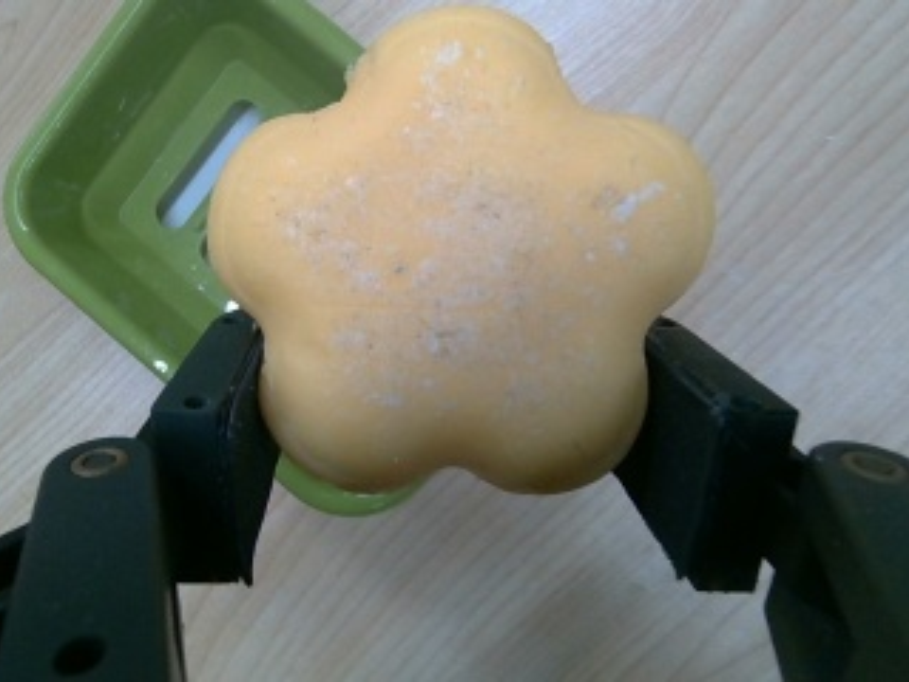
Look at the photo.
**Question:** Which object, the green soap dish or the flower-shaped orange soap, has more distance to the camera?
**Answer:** The green soap dish, it's more distant.

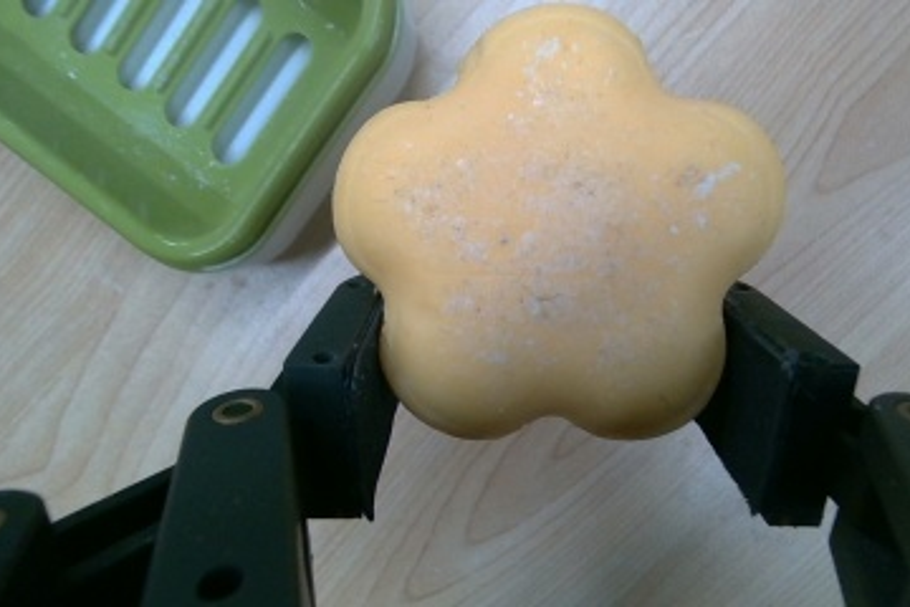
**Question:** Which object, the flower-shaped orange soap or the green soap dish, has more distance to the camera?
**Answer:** The green soap dish, it's more distant.

